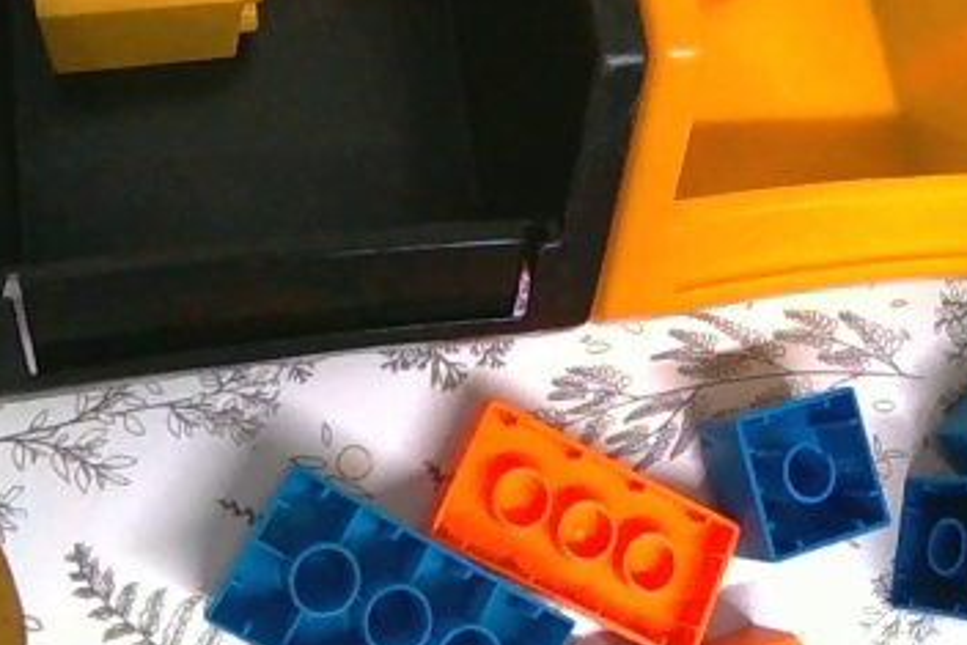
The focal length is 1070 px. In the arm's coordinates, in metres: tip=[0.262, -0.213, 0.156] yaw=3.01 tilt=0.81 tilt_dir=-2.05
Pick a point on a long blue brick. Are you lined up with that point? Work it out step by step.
Long blue brick: at (385, 613)
Spot straight below the gripper: (337, 550)
Error right in the image ≈ 0.010 m
Error up in the image ≈ -0.012 m
Image right, in the arm's axes = (cos(yaw), sin(yaw)) = (cos(3.01), sin(3.01)) = (-0.991, 0.131)
Image up, in the arm's axes = (-sin(yaw), cos(yaw)) = (-0.131, -0.991)
Move = error right × image right + error up × image up = 0.010 × (-0.991, 0.131) + (-0.012) × (-0.131, -0.991) = (-0.008, 0.013) m
Target = tip + move = (0.262, -0.213) + (-0.008, 0.013) = (0.254, -0.200) m
Distance to move = √((-0.008)² + 0.013²) = 0.015 m
Lined up (within 0.02 m)? 0.015 < 0.02, so yes
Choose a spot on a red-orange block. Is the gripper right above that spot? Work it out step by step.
Red-orange block: at (583, 528)
Spot straight below the gripper: (337, 550)
Error right in the image ≈ 0.055 m
Error up in the image ≈ 0.003 m
Image right, in the arm's axes = (cos(yaw), sin(yaw)) = (cos(3.01), sin(3.01)) = (-0.991, 0.131)
Image up, in the arm's axes = (-sin(yaw), cos(yaw)) = (-0.131, -0.991)
Move = error right × image right + error up × image up = 0.055 × (-0.991, 0.131) + 0.003 × (-0.131, -0.991) = (-0.055, 0.004) m
Target = tip + move = (0.262, -0.213) + (-0.055, 0.004) = (0.207, -0.209) m
Distance to move = √((-0.055)² + 0.004²) = 0.055 m
Lined up (within 0.02 m)? 0.055 ≥ 0.02, so no
